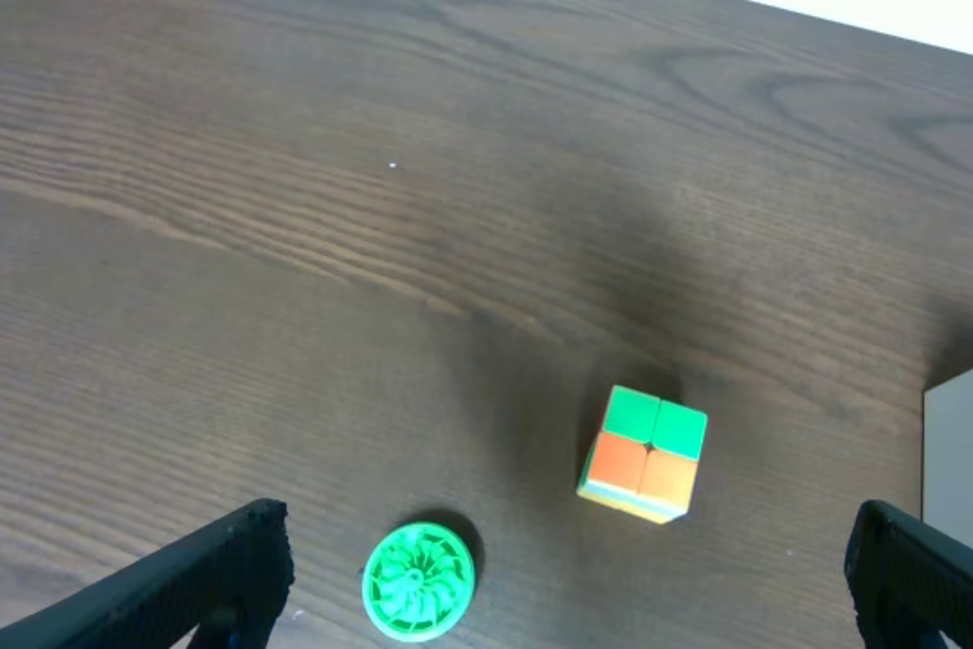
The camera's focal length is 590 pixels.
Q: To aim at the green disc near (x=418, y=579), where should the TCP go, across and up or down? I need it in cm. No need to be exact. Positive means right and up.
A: [-7, -15]
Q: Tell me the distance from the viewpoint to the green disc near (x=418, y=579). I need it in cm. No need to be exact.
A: 27
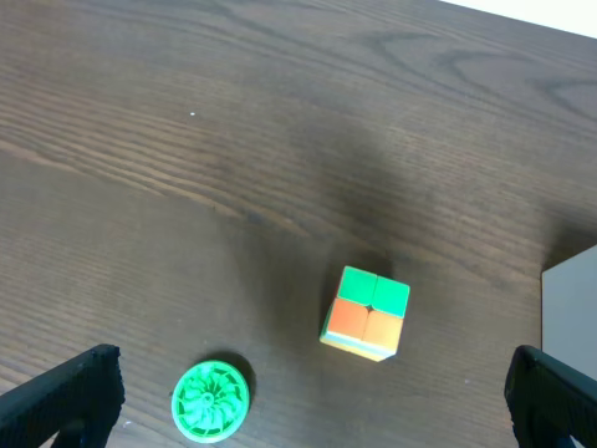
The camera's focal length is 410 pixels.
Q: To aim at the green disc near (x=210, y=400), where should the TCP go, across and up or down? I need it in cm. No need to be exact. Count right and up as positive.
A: [-7, -15]
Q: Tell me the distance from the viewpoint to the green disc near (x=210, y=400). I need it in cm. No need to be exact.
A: 27
